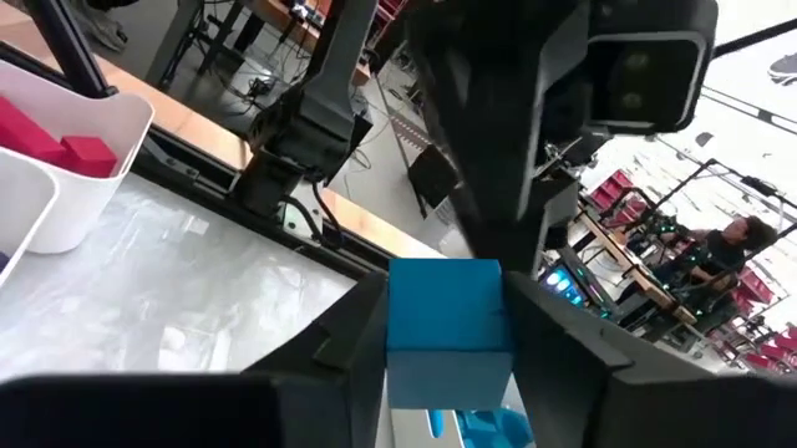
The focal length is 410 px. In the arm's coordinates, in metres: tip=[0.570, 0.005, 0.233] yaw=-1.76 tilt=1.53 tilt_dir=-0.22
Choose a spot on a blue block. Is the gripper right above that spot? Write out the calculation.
Blue block: pixel (445, 315)
Going straight down, the gripper lands at: (434, 292)
Error right in the picture ≈ 0.000 m
Error up in the picture ≈ -0.012 m
Picture right, in the arm's axes = (cos(yaw), sin(yaw)) = (cos(-1.76), sin(-1.76)) = (-0.188, -0.982)
Picture up, in the arm's axes = (-sin(yaw), cos(yaw)) = (0.982, -0.188)
Move = error right · picture right + error up · picture up = 0.000 · (-0.188, -0.982) + (-0.012) · (0.982, -0.188) = (-0.012, 0.002) m
Goal = tip + move = (0.570, 0.005) + (-0.012, 0.002) = (0.558, 0.007) m
Distance to move = √((-0.012)² + 0.002²) = 0.012 m
Lined up (within 0.02 m)? 0.012 < 0.02, so yes
